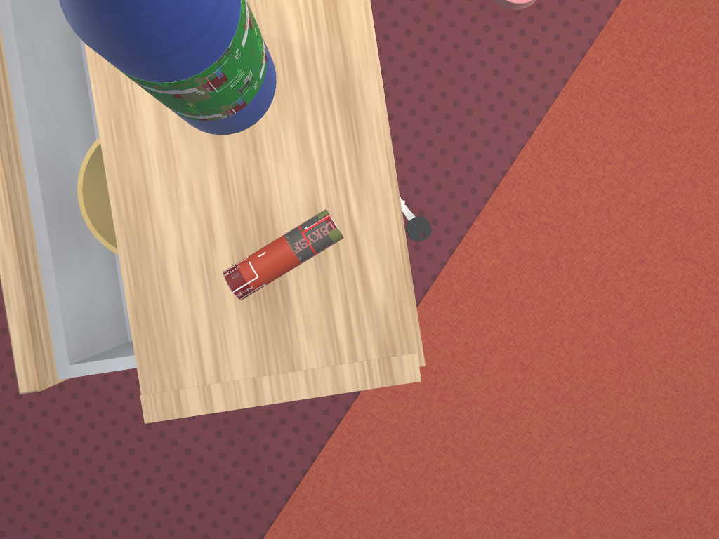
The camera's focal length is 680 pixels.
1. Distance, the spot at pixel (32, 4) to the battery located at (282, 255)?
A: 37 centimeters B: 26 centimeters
B
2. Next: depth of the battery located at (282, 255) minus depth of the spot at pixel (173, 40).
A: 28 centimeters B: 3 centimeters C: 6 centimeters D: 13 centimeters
D
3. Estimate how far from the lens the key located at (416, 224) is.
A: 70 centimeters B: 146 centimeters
A
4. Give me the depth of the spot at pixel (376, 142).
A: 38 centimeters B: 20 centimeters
A
